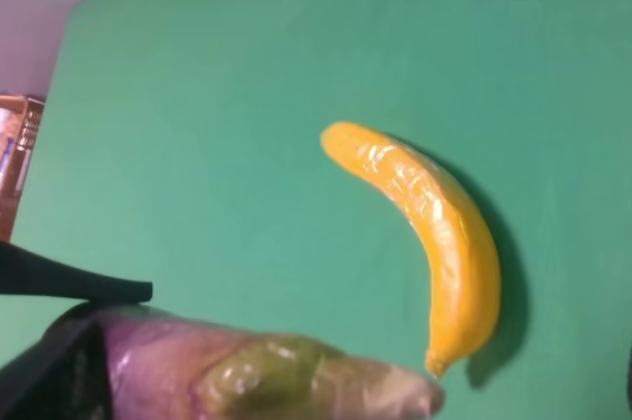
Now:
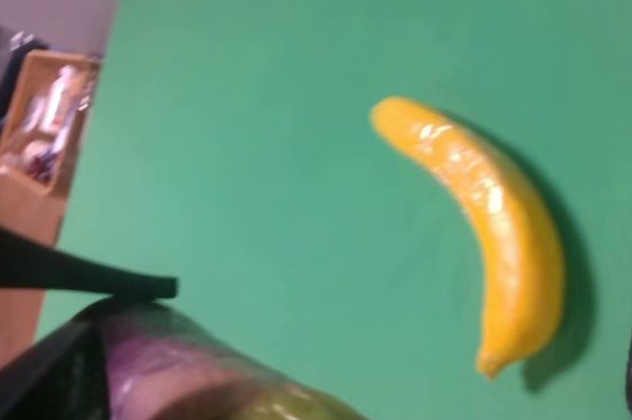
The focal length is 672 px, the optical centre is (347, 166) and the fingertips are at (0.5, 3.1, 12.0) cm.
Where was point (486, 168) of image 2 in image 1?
[427, 183]
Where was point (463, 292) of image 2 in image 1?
[411, 301]
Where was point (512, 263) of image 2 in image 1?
[455, 267]
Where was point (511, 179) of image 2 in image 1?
[450, 192]
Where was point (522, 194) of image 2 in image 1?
[461, 206]
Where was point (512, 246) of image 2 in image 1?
[454, 252]
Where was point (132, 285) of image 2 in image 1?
[115, 288]
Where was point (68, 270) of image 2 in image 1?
[57, 276]
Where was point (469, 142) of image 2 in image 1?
[411, 160]
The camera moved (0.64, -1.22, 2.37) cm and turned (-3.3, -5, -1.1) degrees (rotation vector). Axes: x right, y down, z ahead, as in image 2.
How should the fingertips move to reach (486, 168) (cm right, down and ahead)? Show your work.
Match in image 1: (427, 183)
Lens distortion: small
Corrected for the turn = (427, 183) rotated by (3.3, 5, 1.1) degrees = (487, 146)
Shift in y = 146 - 168 = -22 px
Pixels from centre = 146 - 166 = -20 px
Depth = (focal length × move down - pixels from centre × move ahead) / shift = (672 × (-1.22) - (-20) × 2.37) / (-22) = (-819.84 - (-47.4)) / (-22) = -772.44 / (-22) = 35.1 cm
Right of the camera = (x - centre x) × depth / focal length = (486 - 347) × 35.1 / 672 = 7.3 cm
Down from the camera = (y - centre y) × depth / focal length = (168 - 166) × 35.1 / 672 = 0.1 cm
From the fingertips = (right, down, depth) - fingertips = (7.3, 0.1, 35.1) - (0.5, 3.1, 12.0) = (6.8, -3.0, 23.1) cm
Between the fingers? no
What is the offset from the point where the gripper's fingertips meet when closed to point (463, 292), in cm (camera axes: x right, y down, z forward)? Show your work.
Match in image 1: (411, 301)
Lens distortion: small
Corrected for the turn = (411, 301) rotated by (3.3, 5, 1.1) degrees = (468, 264)
Shift in y = 264 - 292 = -28 px
Pixels from centre = 264 - 166 = 98 px
Depth = (focal length × move down - pixels from centre × move ahead) / shift = (672 × (-1.22) - 98 × 2.37) / (-28) = (-819.84 - 232.26) / (-28) = -1052.1 / (-28) = 37.6 cm
Right of the camera = (x - centre x) × depth / focal length = (463 - 347) × 37.6 / 672 = 6.5 cm
Down from the camera = (y - centre y) × depth / focal length = (292 - 166) × 37.6 / 672 = 7.1 cm
From the fingertips = (right, down, depth) - fingertips = (6.5, 7.1, 37.6) - (0.5, 3.1, 12.0) = (6.0, 4.0, 25.6) cm
Between the fingers? no
